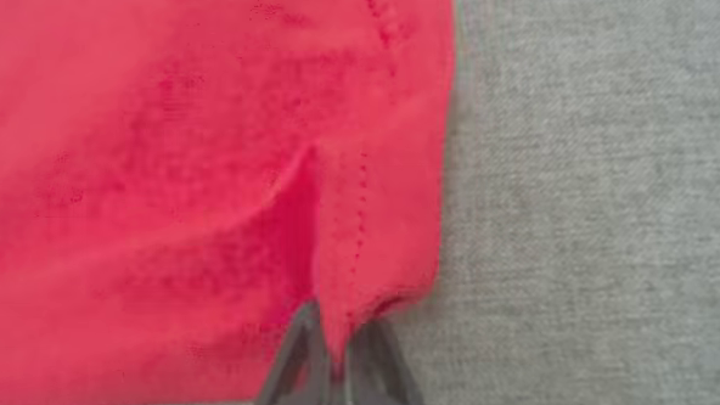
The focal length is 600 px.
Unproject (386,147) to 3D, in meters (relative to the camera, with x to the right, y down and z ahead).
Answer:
(0.005, -0.010, 0.118)

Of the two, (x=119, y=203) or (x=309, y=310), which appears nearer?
(x=309, y=310)

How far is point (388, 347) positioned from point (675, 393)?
0.044 meters

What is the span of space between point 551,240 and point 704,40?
5.5 centimetres

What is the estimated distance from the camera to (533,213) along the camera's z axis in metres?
0.107

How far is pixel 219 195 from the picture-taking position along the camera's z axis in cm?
12.1

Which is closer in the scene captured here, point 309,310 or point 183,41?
point 309,310

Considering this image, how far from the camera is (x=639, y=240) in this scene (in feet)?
0.330

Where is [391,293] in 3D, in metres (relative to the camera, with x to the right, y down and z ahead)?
(0.005, 0.015, 0.100)

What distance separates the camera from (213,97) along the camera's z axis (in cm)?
13.0

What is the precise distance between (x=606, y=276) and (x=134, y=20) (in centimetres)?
11.3

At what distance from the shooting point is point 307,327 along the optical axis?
94 millimetres

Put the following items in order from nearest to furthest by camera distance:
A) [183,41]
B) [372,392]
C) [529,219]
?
[372,392] < [529,219] < [183,41]

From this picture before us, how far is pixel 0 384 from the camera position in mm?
109

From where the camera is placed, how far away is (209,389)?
0.339 feet

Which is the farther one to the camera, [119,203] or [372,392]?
[119,203]

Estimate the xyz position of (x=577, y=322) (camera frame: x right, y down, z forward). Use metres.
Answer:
(0.035, 0.019, 0.094)

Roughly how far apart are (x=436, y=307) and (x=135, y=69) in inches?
3.22

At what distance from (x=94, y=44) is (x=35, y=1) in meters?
0.029

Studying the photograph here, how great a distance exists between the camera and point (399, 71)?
0.425 feet

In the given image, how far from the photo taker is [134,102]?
129mm

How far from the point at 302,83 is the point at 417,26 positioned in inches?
1.11

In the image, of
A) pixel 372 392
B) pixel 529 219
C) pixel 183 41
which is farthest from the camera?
pixel 183 41
